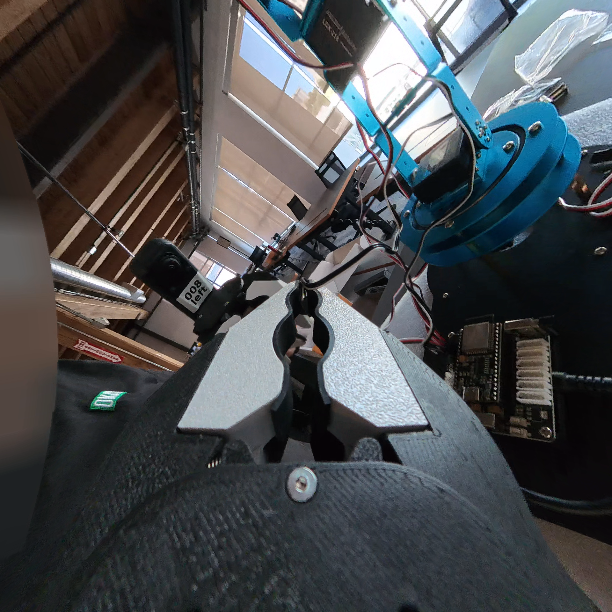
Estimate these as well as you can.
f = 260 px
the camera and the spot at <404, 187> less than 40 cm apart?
no
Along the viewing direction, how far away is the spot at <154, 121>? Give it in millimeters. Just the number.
3730
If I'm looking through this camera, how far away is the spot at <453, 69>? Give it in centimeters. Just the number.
215.4
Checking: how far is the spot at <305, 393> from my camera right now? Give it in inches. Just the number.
52.2
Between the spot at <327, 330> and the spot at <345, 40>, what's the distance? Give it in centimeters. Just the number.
20.8
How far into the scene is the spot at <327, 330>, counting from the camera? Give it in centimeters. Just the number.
9.7
